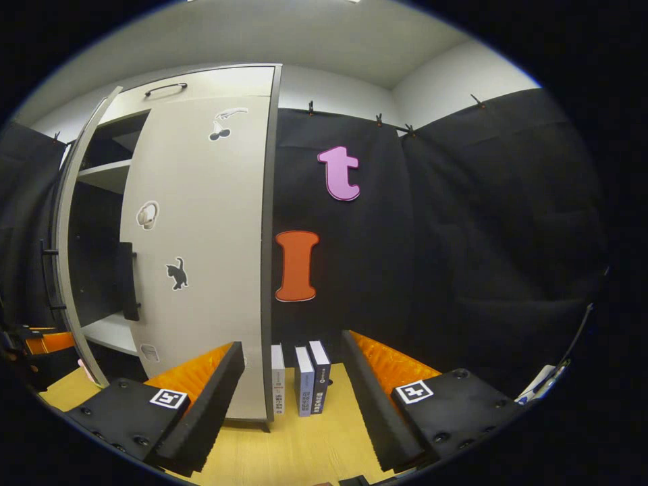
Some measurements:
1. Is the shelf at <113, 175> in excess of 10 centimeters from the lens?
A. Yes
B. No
A. Yes
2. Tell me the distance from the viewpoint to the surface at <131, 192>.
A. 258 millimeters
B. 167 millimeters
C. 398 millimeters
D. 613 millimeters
A. 258 millimeters
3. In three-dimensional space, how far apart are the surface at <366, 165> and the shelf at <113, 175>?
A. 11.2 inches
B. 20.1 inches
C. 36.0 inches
C. 36.0 inches
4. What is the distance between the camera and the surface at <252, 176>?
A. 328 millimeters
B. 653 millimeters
A. 328 millimeters
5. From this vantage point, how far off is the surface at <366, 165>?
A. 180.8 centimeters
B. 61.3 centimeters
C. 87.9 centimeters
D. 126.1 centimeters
C. 87.9 centimeters
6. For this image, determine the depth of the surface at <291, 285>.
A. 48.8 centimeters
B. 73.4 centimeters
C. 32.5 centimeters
B. 73.4 centimeters
